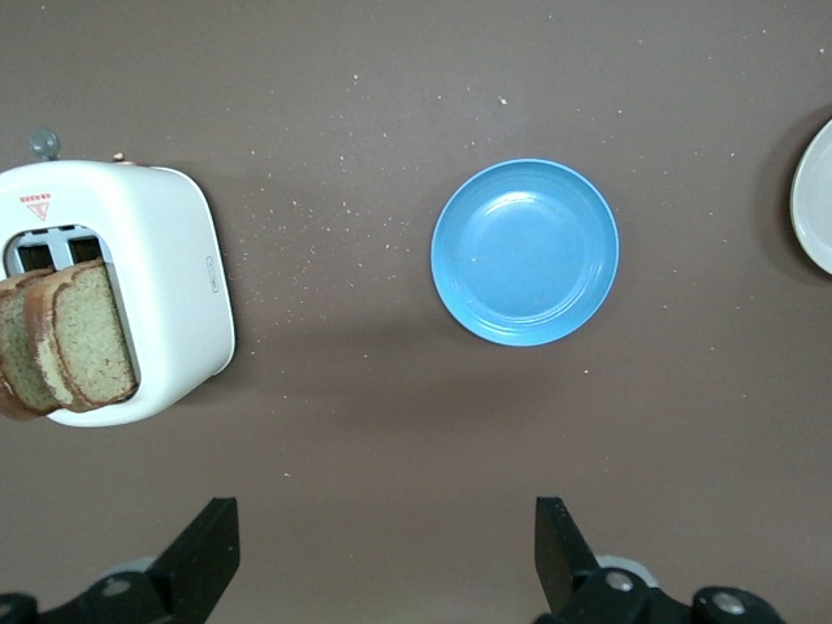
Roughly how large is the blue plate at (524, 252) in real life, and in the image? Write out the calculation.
True size ≈ 19.7 cm
Edges: (432, 252), (618, 252)
Size in pixels = 618 - 432 = 186 px
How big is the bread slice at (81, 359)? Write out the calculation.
True size ≈ 10.3 cm
Edges: (58, 272), (95, 407)
Size in pixels = √((95 - 58)² + (407 - 272)²) = 140 px
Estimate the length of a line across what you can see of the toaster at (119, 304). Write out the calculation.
True size ≈ 21.5 cm
Edges: (88, 161), (144, 417)
Size in pixels = √((144 - 88)² + (417 - 161)²) = 262 px
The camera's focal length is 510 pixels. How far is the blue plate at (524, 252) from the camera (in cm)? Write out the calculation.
Distance = focal length · true size / size in pixels = 510 · 19.7 / 186 = 54.0 cm
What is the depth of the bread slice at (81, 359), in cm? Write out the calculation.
Distance = focal length · true size / size in pixels = 510 · 10.3 / 140 = 37.5 cm
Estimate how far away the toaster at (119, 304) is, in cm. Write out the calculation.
Distance = focal length · true size / size in pixels = 510 · 21.5 / 262 = 41.9 cm
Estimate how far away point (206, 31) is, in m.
0.511
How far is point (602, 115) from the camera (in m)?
0.525
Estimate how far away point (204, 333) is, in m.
0.489
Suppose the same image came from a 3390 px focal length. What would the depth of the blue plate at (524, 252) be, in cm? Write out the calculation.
Distance = focal length · true size / size in pixels = 3390 · 19.7 / 186 = 359.0 cm
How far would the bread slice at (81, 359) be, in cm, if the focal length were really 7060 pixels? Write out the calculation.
Distance = focal length · true size / size in pixels = 7060 · 10.3 / 140 = 519.4 cm
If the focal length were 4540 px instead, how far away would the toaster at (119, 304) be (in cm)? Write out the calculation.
Distance = focal length · true size / size in pixels = 4540 · 21.5 / 262 = 372.6 cm
